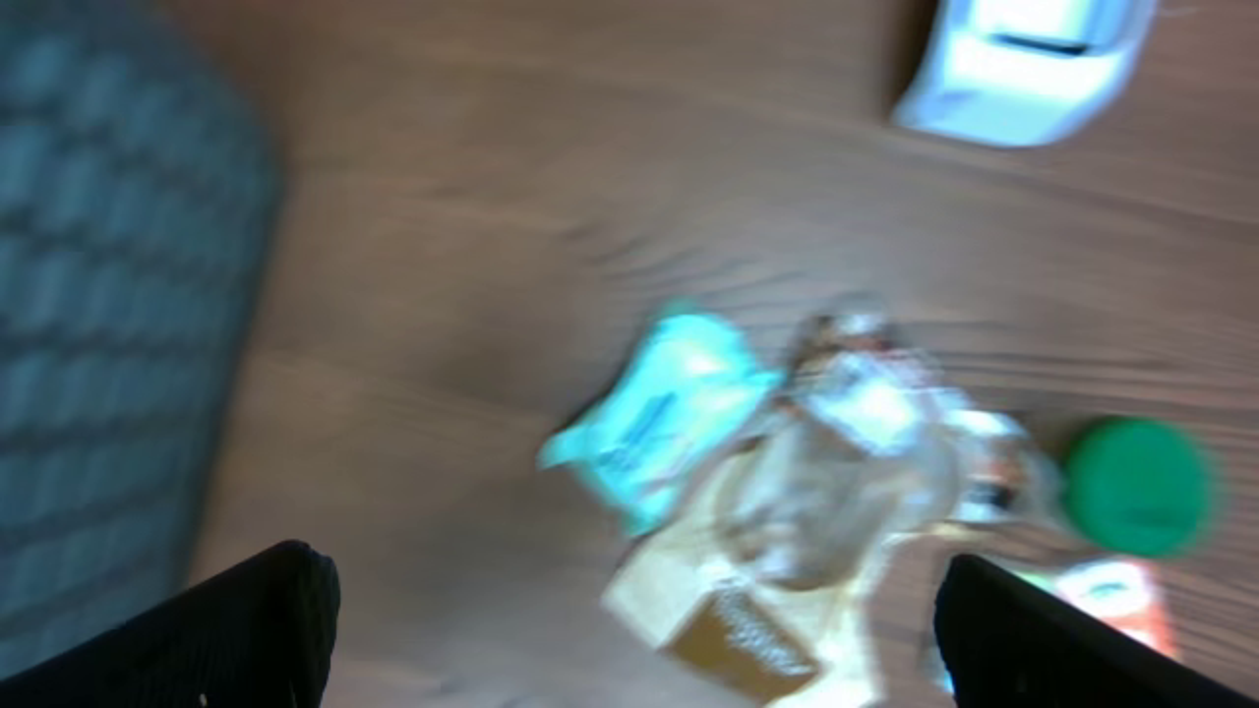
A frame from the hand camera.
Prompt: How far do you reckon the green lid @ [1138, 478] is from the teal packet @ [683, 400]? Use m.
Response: About 0.221m.

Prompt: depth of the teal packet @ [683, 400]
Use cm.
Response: About 35.3cm.

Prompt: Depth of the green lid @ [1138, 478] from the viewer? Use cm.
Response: About 30.0cm.

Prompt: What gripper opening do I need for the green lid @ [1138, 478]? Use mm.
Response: About 66mm.

